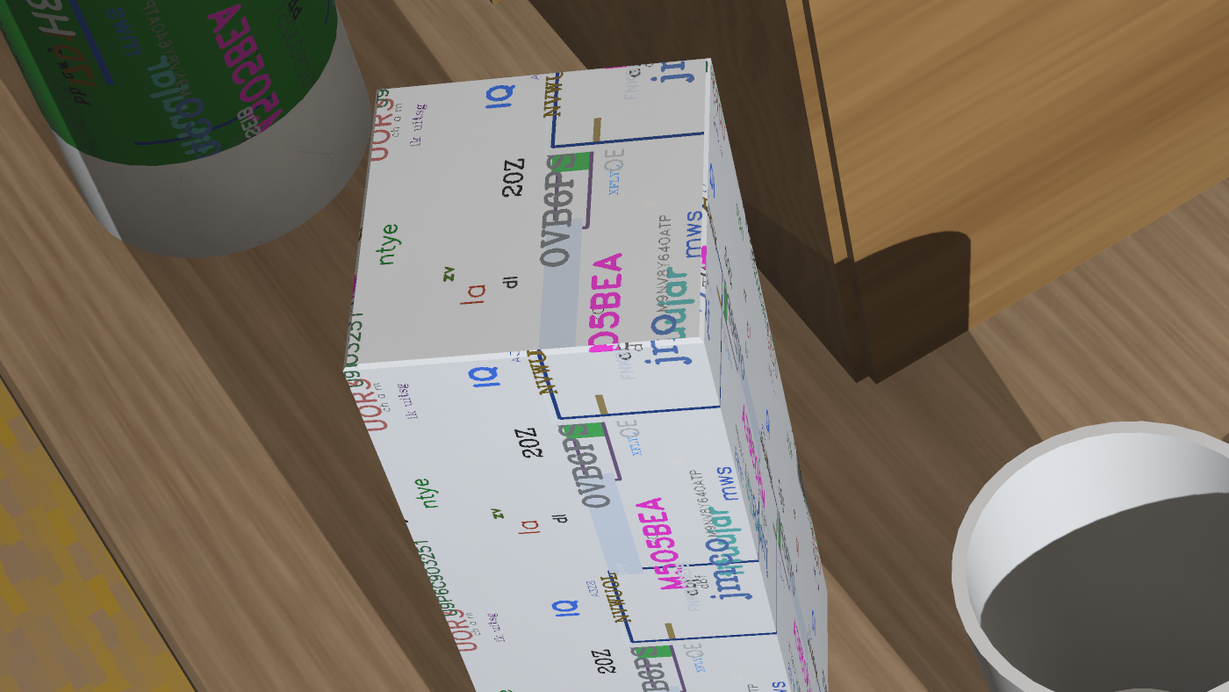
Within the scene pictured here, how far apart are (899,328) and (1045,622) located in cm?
11.3

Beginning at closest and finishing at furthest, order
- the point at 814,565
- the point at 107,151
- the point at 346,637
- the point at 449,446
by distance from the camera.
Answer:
the point at 449,446
the point at 814,565
the point at 346,637
the point at 107,151

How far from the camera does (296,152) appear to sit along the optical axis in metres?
0.79

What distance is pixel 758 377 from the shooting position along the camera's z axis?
59.3cm

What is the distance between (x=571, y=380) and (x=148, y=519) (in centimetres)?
26.3

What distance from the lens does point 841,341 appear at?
28.96 inches

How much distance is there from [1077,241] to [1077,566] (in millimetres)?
135

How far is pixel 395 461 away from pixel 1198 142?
0.29 metres

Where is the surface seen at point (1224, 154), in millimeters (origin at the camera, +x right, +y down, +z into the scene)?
(161, -50, 755)

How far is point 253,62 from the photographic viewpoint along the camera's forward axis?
30.07 inches

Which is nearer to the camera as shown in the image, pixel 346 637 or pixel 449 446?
pixel 449 446

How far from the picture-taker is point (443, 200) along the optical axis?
1.787ft

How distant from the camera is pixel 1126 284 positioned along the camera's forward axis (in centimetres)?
74.8

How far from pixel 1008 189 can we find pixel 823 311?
0.189 feet

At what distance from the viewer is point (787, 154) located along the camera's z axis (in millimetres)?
693

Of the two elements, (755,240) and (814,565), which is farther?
(755,240)

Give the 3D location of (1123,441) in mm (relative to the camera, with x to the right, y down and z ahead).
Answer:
(108, 20, 610)

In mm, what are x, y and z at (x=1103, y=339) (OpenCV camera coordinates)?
(126, -2, 738)

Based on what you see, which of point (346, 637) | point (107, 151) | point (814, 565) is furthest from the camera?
point (107, 151)

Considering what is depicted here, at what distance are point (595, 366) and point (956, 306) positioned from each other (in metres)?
0.24

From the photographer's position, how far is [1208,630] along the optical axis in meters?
0.64

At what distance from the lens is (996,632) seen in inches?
24.42
